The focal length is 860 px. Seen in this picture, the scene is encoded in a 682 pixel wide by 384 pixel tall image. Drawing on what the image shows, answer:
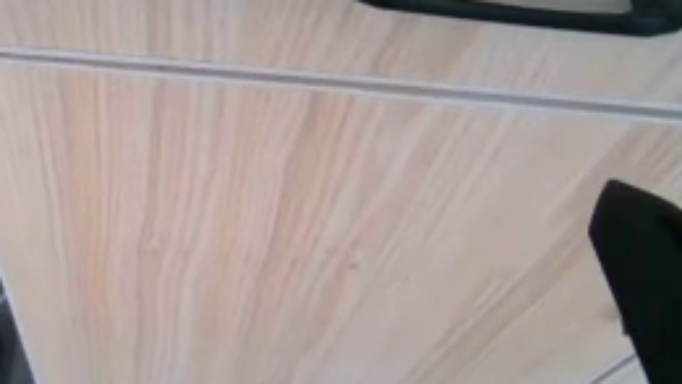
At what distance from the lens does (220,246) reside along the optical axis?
480 mm

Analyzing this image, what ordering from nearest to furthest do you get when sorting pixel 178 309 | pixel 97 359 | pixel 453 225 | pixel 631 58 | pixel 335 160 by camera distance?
pixel 631 58, pixel 335 160, pixel 453 225, pixel 178 309, pixel 97 359

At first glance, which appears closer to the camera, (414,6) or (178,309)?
(414,6)

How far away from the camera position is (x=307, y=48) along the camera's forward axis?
0.34 metres

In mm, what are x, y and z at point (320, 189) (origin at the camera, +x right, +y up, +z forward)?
(-11, 1, 431)

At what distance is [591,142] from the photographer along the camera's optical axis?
405mm

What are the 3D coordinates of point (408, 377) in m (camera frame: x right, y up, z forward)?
(0.050, -0.141, 0.669)

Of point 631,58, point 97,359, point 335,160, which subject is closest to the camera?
point 631,58

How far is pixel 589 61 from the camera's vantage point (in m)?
0.36

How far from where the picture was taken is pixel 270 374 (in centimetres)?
65.8

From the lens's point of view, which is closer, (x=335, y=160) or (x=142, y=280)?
(x=335, y=160)

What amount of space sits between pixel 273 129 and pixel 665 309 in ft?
0.91

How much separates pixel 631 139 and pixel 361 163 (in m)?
0.12

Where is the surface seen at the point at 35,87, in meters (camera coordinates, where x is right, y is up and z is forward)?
(-0.127, 0.044, 0.350)

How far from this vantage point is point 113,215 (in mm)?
442

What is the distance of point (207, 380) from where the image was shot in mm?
667

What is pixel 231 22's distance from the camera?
0.32m

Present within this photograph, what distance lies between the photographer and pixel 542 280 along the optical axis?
52.9 cm

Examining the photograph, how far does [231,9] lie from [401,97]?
8.8 centimetres

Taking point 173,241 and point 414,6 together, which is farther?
point 173,241

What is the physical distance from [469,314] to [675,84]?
0.23m

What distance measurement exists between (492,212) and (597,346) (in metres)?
0.21

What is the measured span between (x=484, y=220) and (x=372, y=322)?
14.2 centimetres
